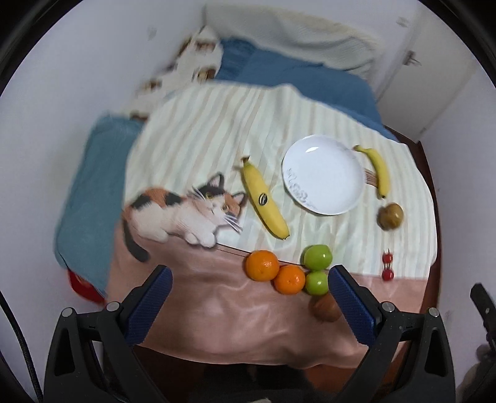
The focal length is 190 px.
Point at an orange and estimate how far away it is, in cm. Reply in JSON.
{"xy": [262, 263], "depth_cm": 33.8}
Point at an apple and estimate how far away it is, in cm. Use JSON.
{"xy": [316, 281], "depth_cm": 33.7}
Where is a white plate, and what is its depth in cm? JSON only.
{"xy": [322, 174], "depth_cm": 39.5}
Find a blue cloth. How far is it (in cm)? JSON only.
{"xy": [245, 63], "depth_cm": 100.7}
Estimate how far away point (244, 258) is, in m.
0.37
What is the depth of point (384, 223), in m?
0.35
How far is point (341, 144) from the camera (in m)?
0.40
